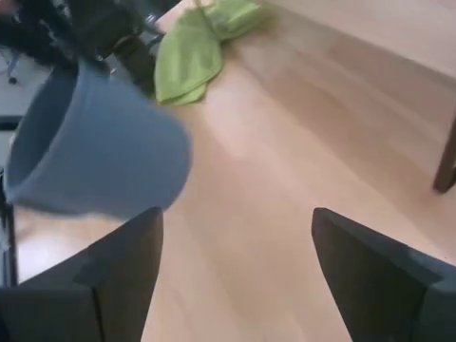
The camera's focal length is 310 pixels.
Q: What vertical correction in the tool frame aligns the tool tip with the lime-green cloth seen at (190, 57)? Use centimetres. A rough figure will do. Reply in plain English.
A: The up/down move of the end effector in its own frame that lines it up with the lime-green cloth seen at (190, 57) is 5 centimetres up.
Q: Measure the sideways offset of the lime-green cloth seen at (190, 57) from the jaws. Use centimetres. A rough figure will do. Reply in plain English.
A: Measured left/right from the fingertips, the lime-green cloth seen at (190, 57) sits 5 centimetres left.
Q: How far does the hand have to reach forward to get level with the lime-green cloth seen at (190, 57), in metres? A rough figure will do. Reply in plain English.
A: The lime-green cloth seen at (190, 57) lies ahead of the gripper tips, along the gripper axis, by 0.43 metres.
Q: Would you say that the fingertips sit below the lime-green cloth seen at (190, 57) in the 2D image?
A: Yes.
